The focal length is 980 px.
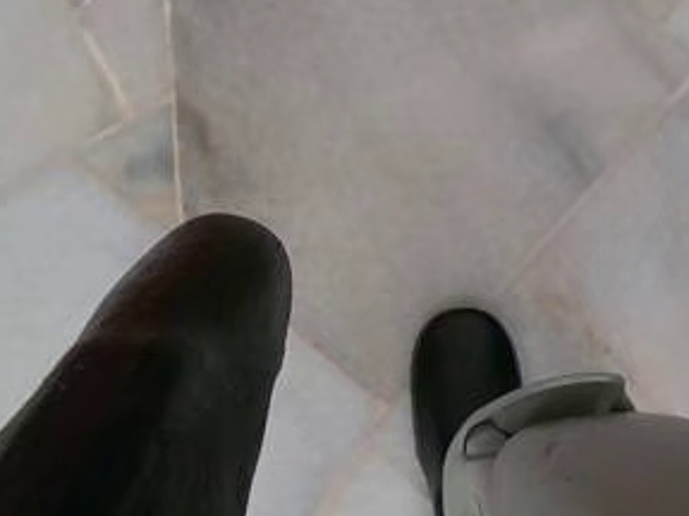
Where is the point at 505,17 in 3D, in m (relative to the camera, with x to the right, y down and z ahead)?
(0.107, -0.158, 0.634)

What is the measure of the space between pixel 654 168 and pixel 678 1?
11.4 cm

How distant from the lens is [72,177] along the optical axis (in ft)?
2.158

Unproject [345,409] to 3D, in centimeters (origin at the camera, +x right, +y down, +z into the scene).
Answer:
(0.2, 9.8, 63.7)

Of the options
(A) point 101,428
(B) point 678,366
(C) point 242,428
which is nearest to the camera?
(A) point 101,428

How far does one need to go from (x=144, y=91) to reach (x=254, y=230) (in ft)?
1.874

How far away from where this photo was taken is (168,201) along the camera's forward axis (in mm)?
652

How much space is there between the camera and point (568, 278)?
628 millimetres

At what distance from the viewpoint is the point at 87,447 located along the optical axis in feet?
0.220

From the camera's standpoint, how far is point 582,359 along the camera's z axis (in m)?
0.626

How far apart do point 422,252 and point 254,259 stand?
0.540 metres

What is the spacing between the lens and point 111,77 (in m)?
0.656

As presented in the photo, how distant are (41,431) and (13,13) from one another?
0.645 m

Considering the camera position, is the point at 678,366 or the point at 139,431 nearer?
the point at 139,431

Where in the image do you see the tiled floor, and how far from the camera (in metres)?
(412, 89), 0.638 metres

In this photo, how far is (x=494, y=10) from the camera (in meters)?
0.635

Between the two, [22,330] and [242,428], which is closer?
[242,428]

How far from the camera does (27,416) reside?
0.233 ft
